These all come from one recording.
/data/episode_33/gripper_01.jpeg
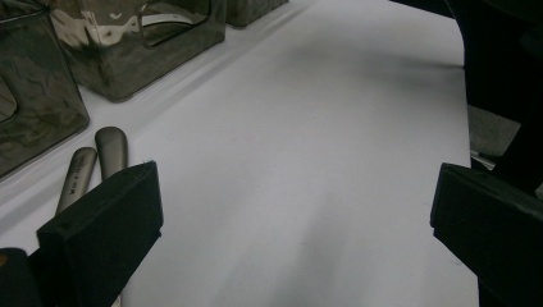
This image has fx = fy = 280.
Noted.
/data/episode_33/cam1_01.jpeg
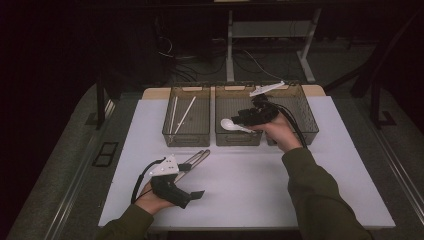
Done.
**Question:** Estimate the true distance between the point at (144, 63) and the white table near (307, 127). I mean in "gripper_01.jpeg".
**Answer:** The white table near (307, 127) lies at a distance from the point at (144, 63) of about 5 in.

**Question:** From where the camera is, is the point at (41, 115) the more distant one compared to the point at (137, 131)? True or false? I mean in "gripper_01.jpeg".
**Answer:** False

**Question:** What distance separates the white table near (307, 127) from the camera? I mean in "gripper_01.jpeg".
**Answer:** The range from the camera to the white table near (307, 127) is 9 in.

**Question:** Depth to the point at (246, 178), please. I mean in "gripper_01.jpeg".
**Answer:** As far as I can tell, the point at (246, 178) is 7 in from the camera.

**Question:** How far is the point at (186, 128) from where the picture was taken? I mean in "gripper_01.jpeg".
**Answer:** As far as I can tell, the point at (186, 128) is 8 in from the camera.

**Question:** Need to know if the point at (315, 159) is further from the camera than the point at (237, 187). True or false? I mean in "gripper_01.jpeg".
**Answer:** True

